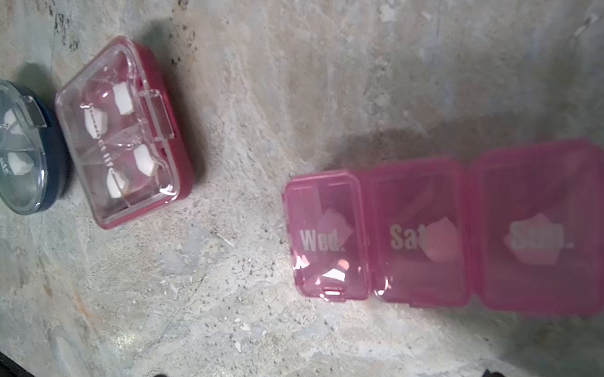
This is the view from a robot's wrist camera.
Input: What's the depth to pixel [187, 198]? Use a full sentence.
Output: The camera is separated from pixel [187, 198] by 0.159 m.
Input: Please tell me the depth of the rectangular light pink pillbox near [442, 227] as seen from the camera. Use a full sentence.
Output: By my estimate, the rectangular light pink pillbox near [442, 227] is 0.088 m from the camera.
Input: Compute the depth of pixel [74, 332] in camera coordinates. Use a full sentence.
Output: The picture puts pixel [74, 332] at a depth of 0.234 m.
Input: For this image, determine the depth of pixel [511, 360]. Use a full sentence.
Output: The camera sees pixel [511, 360] at a depth of 0.098 m.
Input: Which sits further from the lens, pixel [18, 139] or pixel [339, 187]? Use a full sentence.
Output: Of pixel [339, 187] and pixel [18, 139], the one farther from the camera is pixel [18, 139].
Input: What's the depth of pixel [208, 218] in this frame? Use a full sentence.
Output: The camera sees pixel [208, 218] at a depth of 0.154 m.
